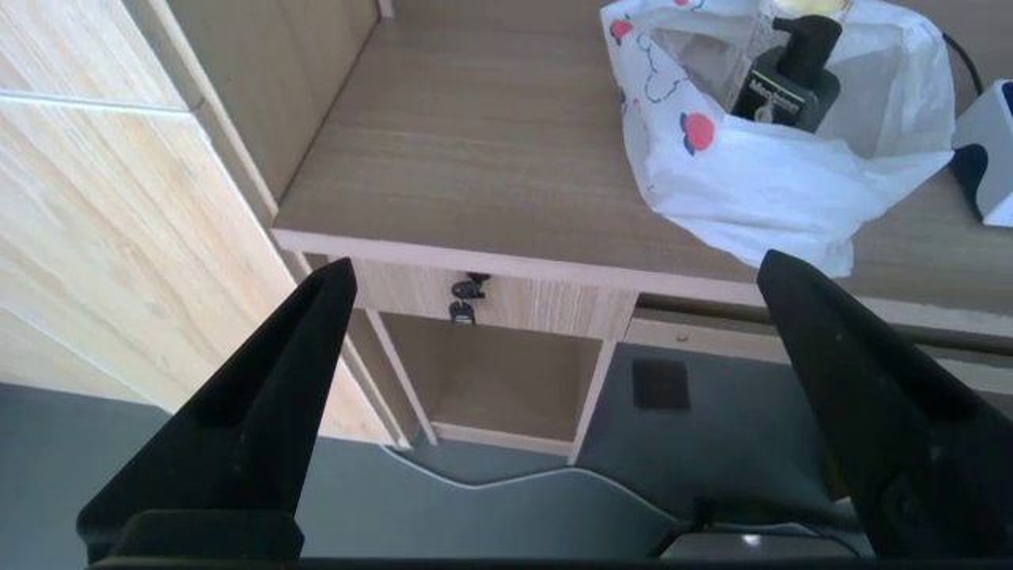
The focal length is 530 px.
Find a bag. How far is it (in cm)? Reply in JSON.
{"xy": [768, 187], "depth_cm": 35.9}
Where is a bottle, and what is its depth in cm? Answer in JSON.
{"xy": [789, 92], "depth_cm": 39.3}
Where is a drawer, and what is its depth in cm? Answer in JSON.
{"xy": [557, 307], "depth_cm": 51.0}
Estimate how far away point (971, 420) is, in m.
0.08
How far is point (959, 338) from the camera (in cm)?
45.3
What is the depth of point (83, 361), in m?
0.85
